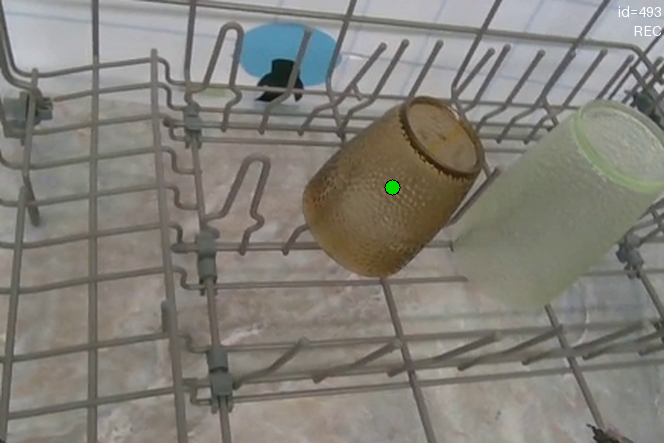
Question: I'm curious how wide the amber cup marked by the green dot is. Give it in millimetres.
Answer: Maybe 62 millimeters.

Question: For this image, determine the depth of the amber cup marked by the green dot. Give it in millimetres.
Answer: Approximately 274 millimeters.

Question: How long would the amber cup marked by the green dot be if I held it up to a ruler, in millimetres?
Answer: Best guess, 95 millimeters.

